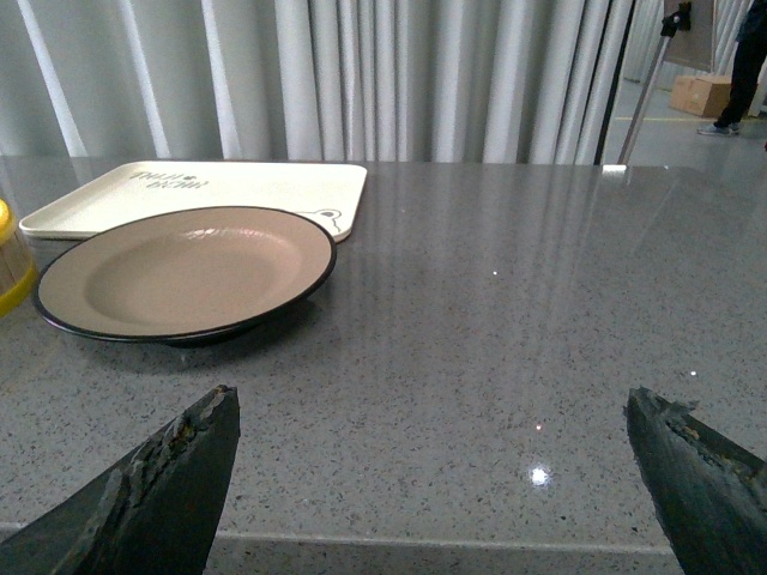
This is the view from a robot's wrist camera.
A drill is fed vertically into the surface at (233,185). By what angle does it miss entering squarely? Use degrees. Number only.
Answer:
2
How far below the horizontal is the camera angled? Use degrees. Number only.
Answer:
30
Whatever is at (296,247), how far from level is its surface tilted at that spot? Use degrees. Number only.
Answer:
30
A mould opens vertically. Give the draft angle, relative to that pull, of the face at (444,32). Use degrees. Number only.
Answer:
3
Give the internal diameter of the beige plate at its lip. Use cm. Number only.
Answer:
20
